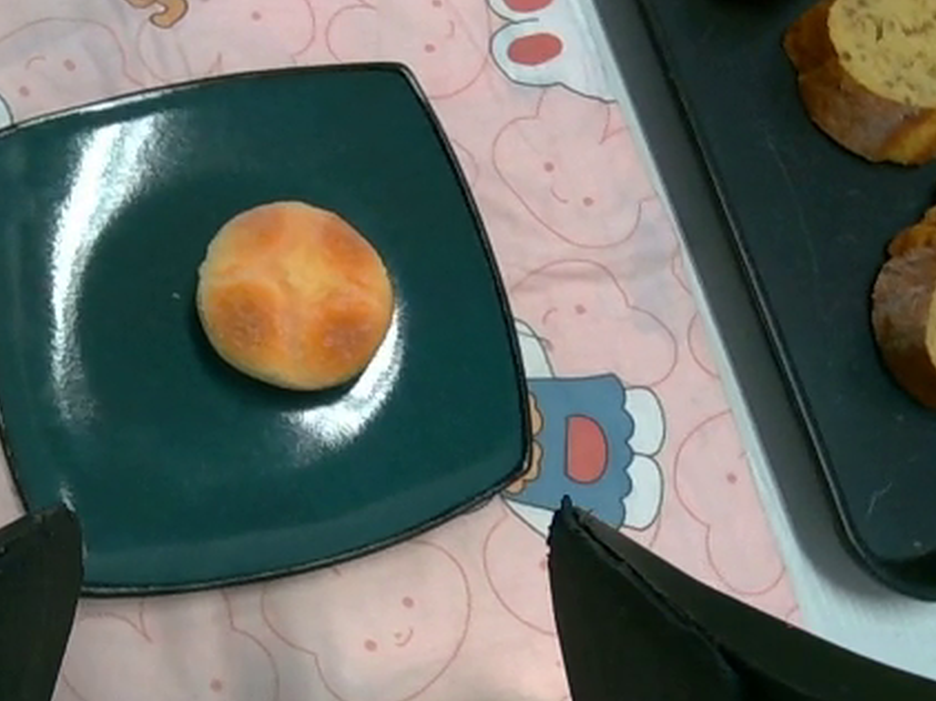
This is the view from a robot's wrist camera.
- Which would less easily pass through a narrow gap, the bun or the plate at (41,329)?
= the plate
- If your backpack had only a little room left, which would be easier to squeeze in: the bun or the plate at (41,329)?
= the bun
